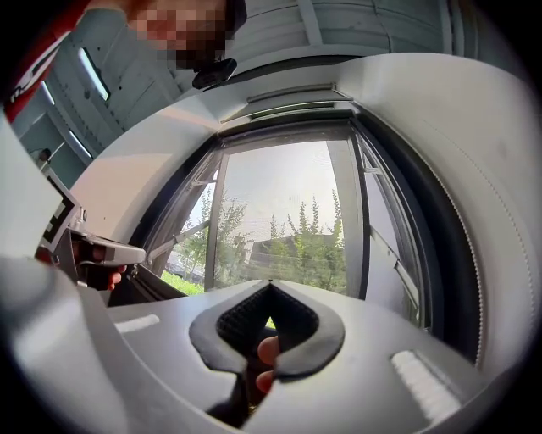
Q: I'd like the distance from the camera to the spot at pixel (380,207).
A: around 32.6 centimeters
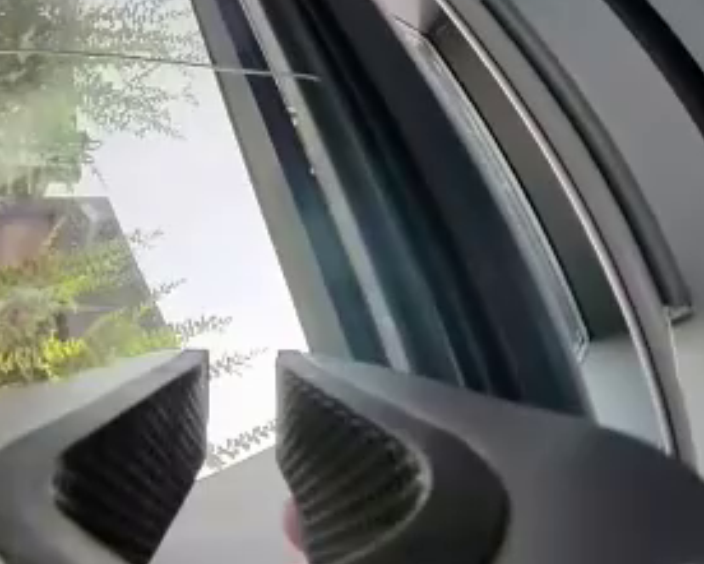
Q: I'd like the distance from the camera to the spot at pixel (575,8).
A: around 66.1 centimeters
